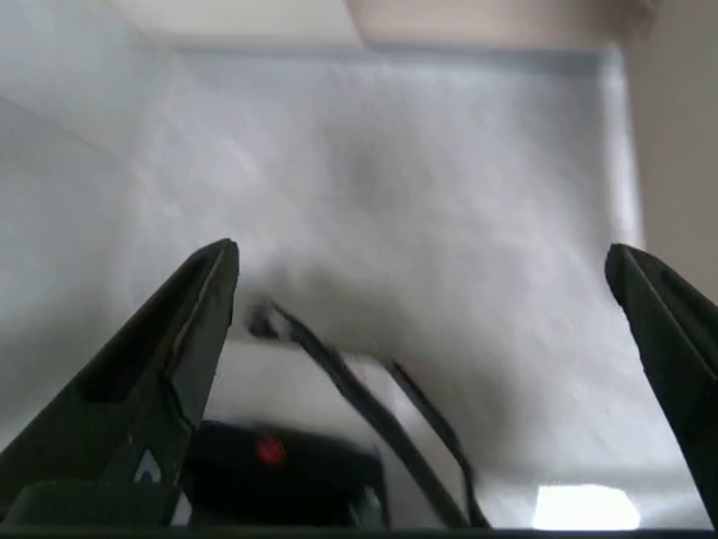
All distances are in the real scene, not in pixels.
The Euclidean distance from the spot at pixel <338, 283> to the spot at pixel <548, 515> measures 489 mm.
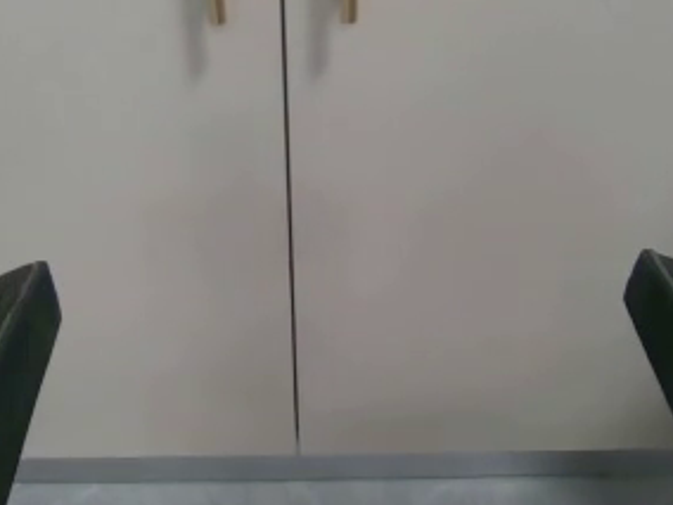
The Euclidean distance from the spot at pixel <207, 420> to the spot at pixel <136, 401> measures 72 mm.
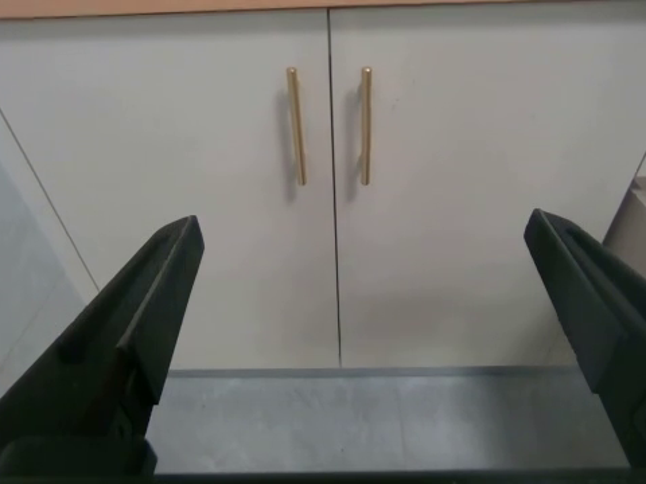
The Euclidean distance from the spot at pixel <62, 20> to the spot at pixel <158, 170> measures 192 mm.
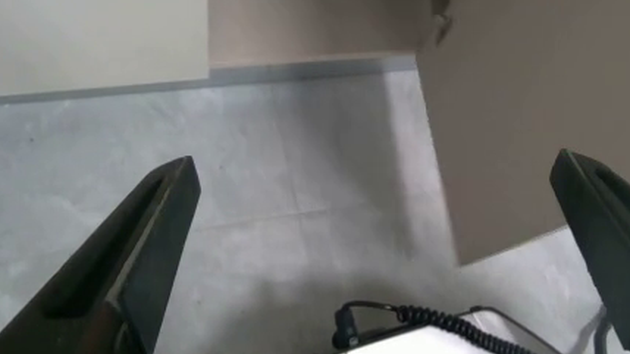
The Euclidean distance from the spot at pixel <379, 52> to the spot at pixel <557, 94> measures 362 mm.
